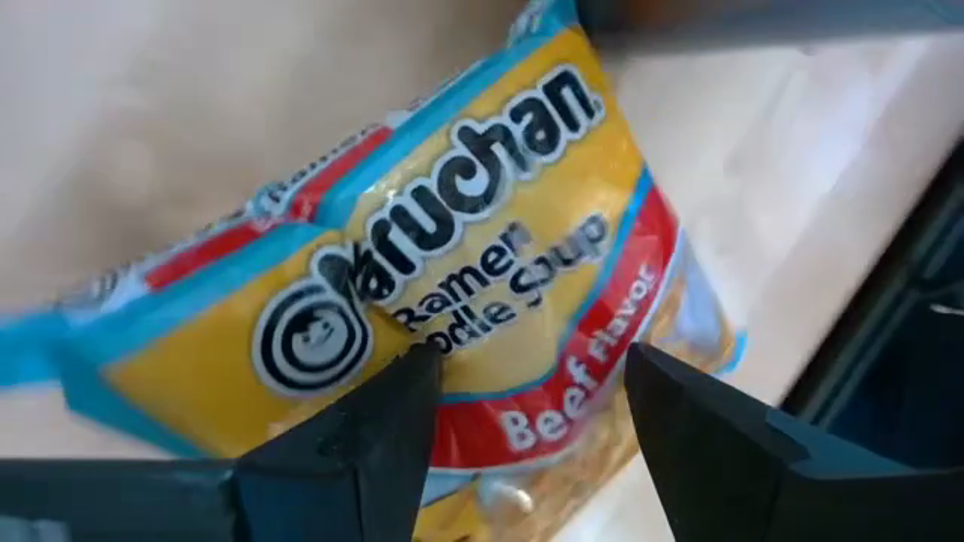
Work out where to send the fingers, relative to themselves, to reach the packet near column 473, row 234. Use metres. Reply in plain English. Answer: 0.012 meters to the left, 0.031 meters up and 0.007 meters back to get there.
